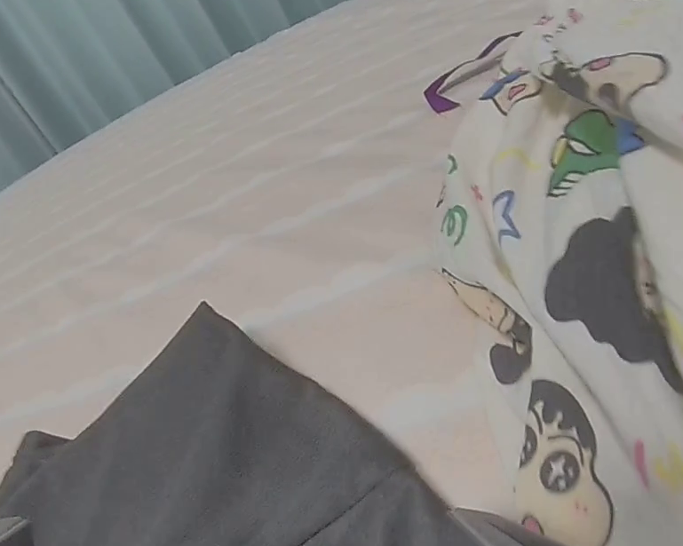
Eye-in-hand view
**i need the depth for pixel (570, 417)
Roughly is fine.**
12 cm.

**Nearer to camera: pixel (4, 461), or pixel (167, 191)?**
Pixel (4, 461).

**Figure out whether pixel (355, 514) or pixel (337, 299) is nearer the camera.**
Pixel (355, 514).

